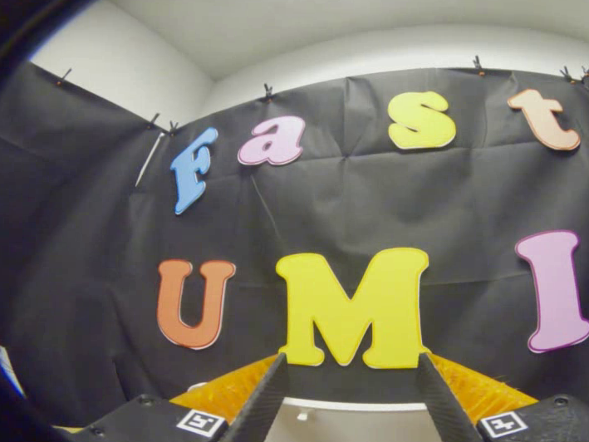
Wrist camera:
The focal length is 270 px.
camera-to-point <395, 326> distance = 18.5 in
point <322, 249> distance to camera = 23.7 in
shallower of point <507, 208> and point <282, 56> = Point <507, 208>
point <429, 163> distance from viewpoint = 22.5 in
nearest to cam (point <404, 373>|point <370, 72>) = Point <404, 373>
